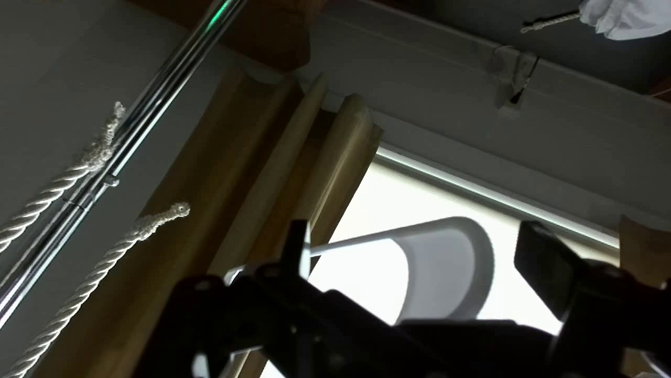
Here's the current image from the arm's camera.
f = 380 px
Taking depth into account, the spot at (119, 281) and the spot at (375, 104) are 1.1m apart.
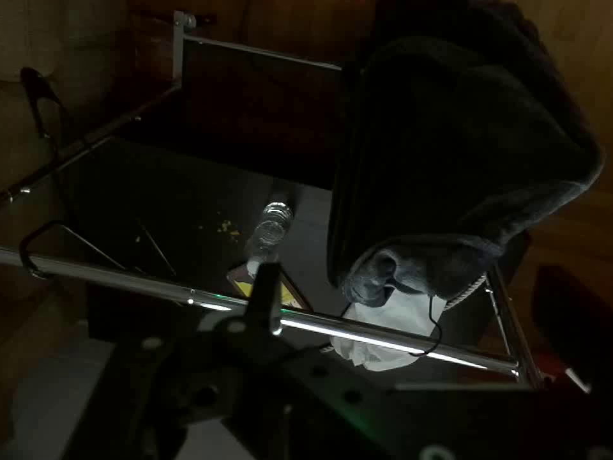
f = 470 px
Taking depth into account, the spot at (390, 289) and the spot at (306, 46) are 0.9m apart.
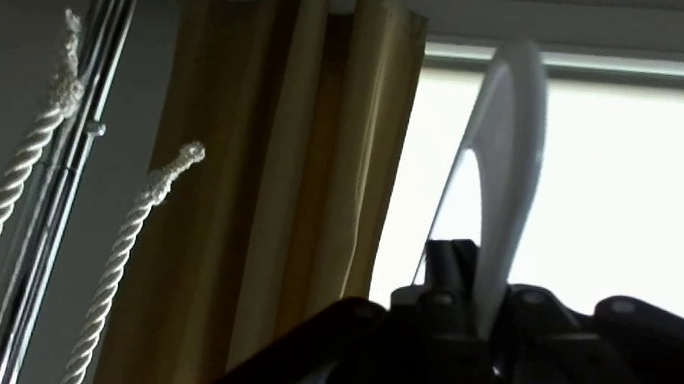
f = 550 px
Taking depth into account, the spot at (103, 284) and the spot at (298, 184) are 0.7m apart.
